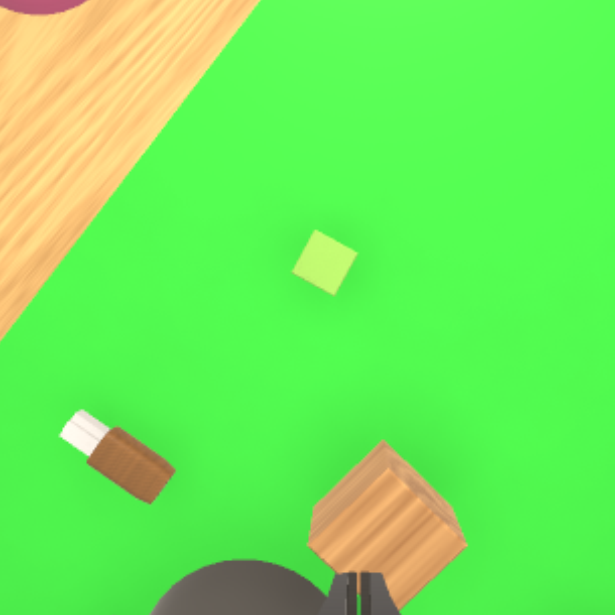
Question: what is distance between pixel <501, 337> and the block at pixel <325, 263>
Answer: 0.080 m

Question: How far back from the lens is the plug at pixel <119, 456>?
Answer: 0.272 m

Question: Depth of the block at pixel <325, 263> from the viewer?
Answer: 0.257 m

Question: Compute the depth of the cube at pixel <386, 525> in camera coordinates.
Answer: 0.239 m

